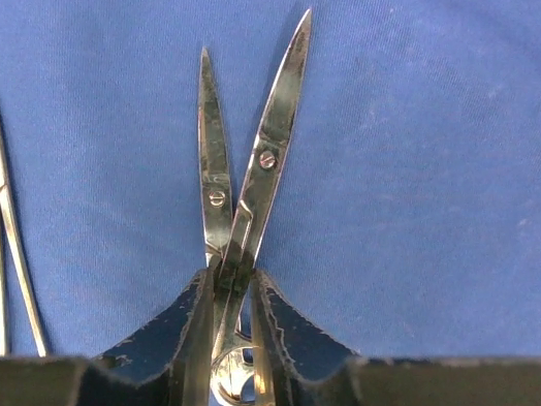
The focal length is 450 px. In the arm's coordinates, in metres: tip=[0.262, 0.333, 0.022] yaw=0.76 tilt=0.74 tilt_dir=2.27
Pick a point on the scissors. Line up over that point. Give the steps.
Scissors: at (233, 229)
Where the gripper would land: (231, 276)
Error right in the image: about 0.001 m
Error up in the image: about 0.016 m
Image right, in the arm's axes = (cos(yaw), sin(yaw)) = (cos(0.76), sin(0.76)) = (0.725, 0.689)
Image up, in the arm's axes = (-sin(yaw), cos(yaw)) = (-0.689, 0.725)
Move = error right * image right + error up * image up = 0.001 * (0.725, 0.689) + 0.016 * (-0.689, 0.725) = (-0.010, 0.012) m
Target = tip + move = (0.262, 0.333) + (-0.010, 0.012) = (0.252, 0.345) m
Length of the move = sqrt((-0.010)^2 + 0.012^2) = 0.016 m
Lined up before the move (within 0.02 m)? 0.016 < 0.02, so yes
